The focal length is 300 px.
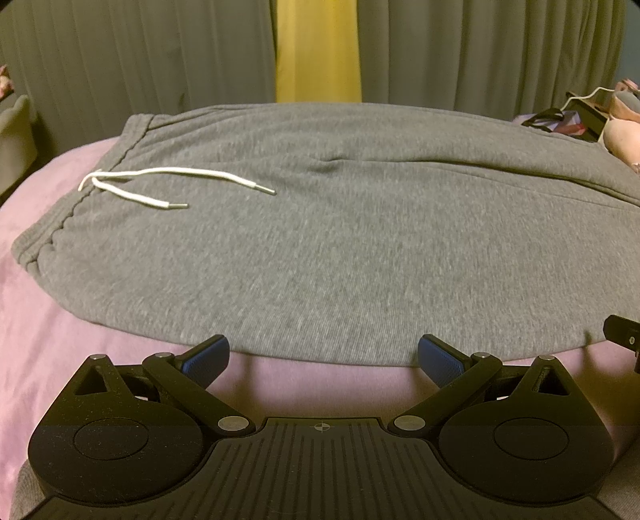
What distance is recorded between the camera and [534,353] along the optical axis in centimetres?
16.0

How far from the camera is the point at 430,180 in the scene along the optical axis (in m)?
0.277

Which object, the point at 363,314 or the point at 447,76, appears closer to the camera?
the point at 363,314

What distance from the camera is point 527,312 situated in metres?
0.180

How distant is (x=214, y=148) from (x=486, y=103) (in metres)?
1.008

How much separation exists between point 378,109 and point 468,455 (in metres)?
0.380

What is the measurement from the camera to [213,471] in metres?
0.045

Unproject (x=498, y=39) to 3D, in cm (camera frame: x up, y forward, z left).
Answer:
(76.2, 65.1, -58.0)

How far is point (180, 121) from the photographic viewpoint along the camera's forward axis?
387mm

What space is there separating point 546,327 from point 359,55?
104.0 centimetres

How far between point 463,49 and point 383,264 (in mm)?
1016

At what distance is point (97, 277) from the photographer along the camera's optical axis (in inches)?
8.20

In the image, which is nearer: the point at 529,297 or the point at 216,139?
the point at 529,297

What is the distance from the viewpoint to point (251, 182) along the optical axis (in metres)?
0.273

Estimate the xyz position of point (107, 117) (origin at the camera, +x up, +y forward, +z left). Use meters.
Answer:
(0.623, 0.881, 0.903)

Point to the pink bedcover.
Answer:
(48,320)

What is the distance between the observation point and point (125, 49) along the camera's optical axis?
0.691 metres

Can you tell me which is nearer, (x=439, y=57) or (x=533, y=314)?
(x=533, y=314)
